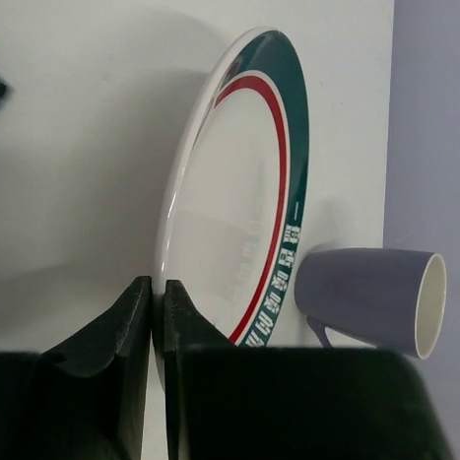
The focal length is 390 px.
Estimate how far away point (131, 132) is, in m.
0.206
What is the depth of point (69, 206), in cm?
18.5
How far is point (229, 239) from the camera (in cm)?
21.6
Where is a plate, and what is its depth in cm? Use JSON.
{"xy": [236, 198], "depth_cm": 21.0}
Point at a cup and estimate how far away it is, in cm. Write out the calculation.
Position in the image: (363, 299)
Edges: (295, 291), (444, 307)
Size in the image = √((444 − 295)² + (307 − 291)²) = 150 px
Real size ≈ 12.2 cm
Distance from the camera = focal length × real size ÷ size in the image = 390 × 12.2 ÷ 150 = 31.7 cm
